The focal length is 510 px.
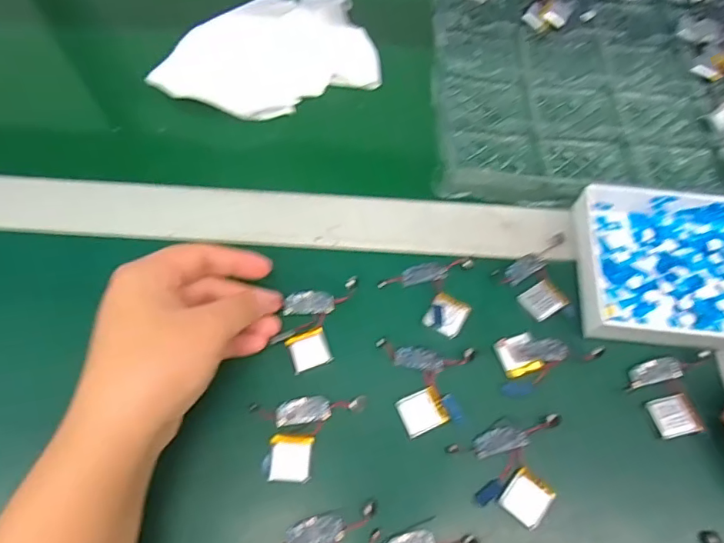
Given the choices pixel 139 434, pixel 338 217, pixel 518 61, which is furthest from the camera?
pixel 518 61

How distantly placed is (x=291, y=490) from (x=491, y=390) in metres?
0.12

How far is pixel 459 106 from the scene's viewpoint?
1.272 feet

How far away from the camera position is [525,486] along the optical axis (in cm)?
26.6

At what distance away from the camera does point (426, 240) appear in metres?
0.34

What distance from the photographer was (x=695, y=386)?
0.953 feet

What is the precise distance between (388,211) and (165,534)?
22.7 centimetres

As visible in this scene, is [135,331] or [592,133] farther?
[592,133]

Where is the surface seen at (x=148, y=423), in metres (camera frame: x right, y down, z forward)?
(-0.095, 0.068, 0.229)

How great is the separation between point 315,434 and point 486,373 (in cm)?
10.5

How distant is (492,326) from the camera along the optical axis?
0.31 meters

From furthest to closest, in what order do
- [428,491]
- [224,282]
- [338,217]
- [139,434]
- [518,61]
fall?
[518,61] > [338,217] > [224,282] > [428,491] > [139,434]

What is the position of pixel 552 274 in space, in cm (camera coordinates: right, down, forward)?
(12.5, 0.2, 32.8)

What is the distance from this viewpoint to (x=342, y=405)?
0.29 metres

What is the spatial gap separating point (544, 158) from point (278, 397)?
250mm

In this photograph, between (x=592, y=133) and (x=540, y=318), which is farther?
(x=592, y=133)

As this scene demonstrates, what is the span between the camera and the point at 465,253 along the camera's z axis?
1.097ft

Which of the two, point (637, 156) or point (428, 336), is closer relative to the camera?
point (428, 336)

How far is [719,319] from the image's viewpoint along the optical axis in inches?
12.28

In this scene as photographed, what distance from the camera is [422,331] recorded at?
308 mm

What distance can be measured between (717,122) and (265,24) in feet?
1.20

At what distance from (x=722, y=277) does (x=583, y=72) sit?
0.20 m

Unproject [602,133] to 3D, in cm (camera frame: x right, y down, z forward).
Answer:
(18.4, -10.6, 38.3)
